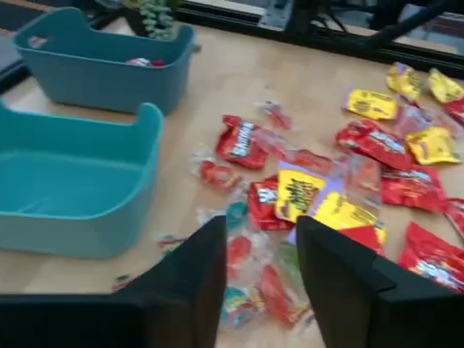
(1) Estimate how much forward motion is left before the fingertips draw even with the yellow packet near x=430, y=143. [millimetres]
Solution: Depth-wise, along the approach, the yellow packet near x=430, y=143 lies in front of the fingers by 308 millimetres.
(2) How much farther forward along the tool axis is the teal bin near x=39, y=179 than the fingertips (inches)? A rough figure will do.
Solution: Projected onto the approach axis, the distance from the fingertips to the teal bin near x=39, y=179 comes to 8 inches.
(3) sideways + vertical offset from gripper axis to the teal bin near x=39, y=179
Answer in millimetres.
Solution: Aligning the claw with the teal bin near x=39, y=179 in the gripper frame takes 215 millimetres to the left and 56 millimetres down.
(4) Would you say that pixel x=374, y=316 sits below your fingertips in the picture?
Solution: Yes.
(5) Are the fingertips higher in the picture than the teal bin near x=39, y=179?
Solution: No.
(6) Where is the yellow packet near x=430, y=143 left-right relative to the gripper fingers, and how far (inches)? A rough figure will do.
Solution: The TCP must translate sideways to align with the yellow packet near x=430, y=143, by 10 inches to the right.
